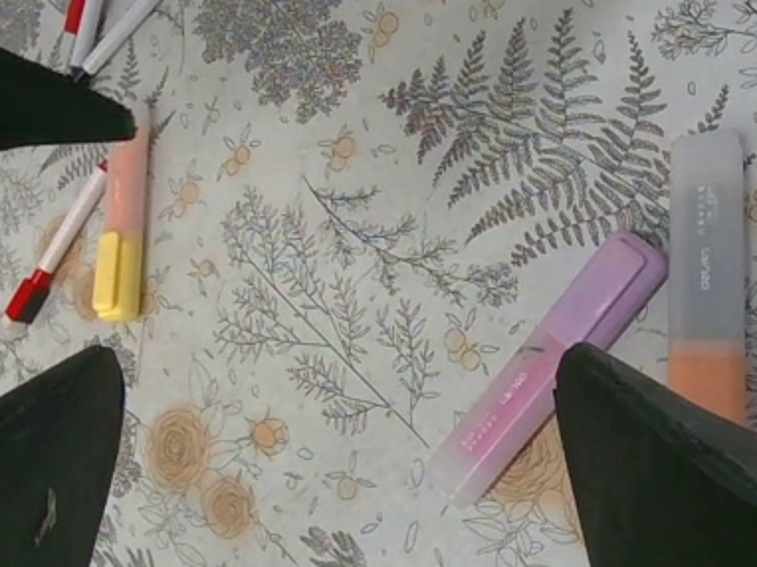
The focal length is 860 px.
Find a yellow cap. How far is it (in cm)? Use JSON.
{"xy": [115, 302], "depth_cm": 43.2}
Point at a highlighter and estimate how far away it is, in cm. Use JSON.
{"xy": [710, 242], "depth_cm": 28.4}
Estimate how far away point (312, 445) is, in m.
0.371
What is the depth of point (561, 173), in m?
0.333
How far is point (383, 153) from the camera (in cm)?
38.0
